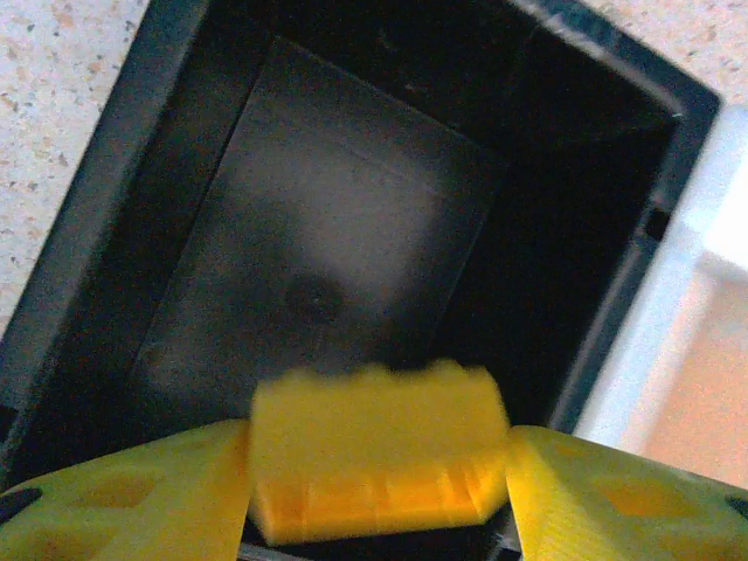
Query: whats the distance gripper tips -> the black bin @ column 316, row 222
Use m. Round it.
Result: 0.09 metres
Query: The blurred yellow brick @ column 374, row 450 closer than 0.0067 metres to the fingertips?
Result: No
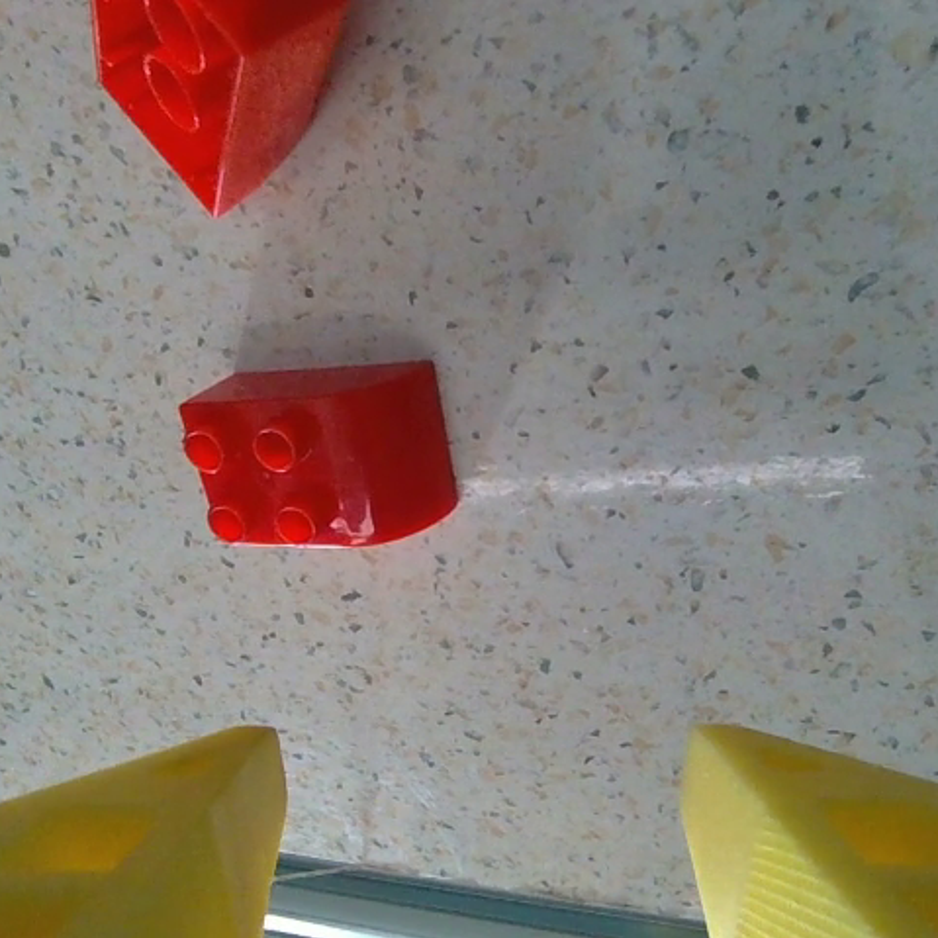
Query: whats the distance gripper tips -> the red lego @ column 320, row 457
Use m. Round it.
Result: 0.07 metres
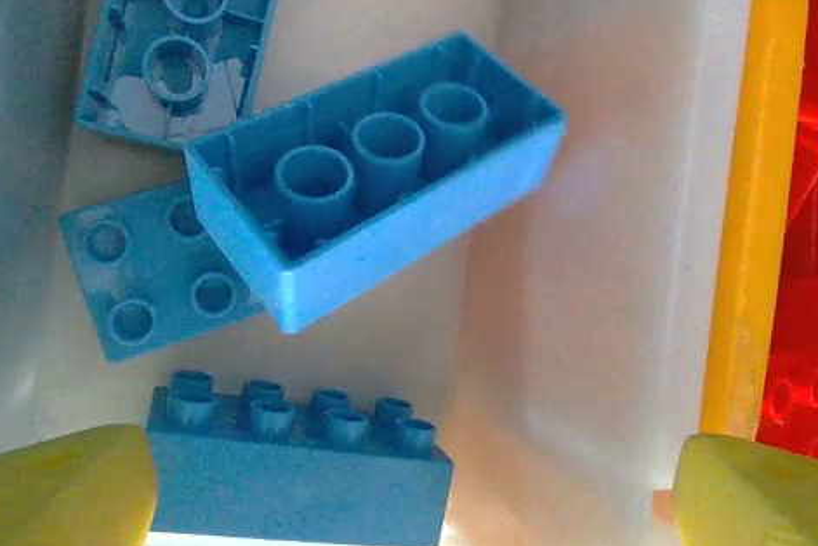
Query: whats the distance gripper tips -> the yellow bin @ column 751, row 150
Use m. Round it.
Result: 0.07 metres
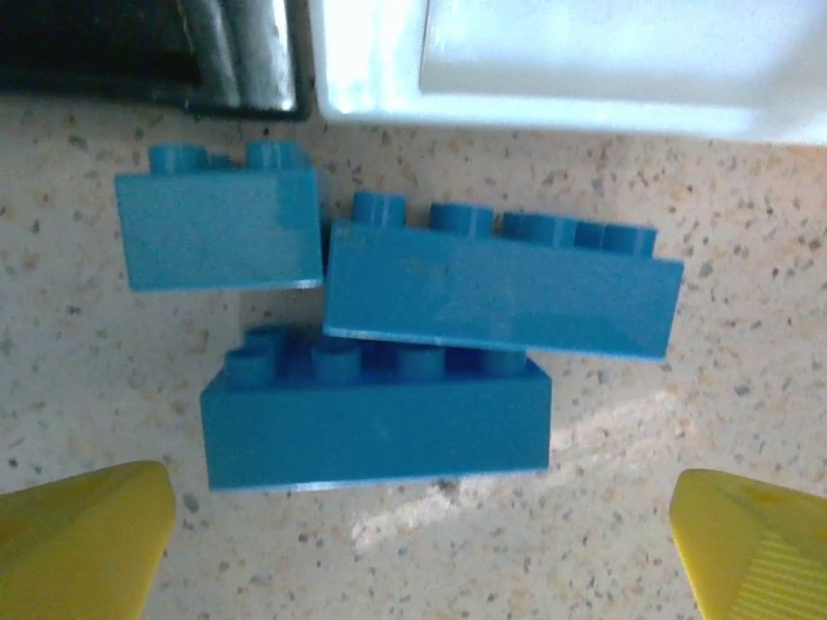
Query: whats the distance gripper tips -> the white bin @ column 582, row 66
Use m. Round it.
Result: 0.08 metres
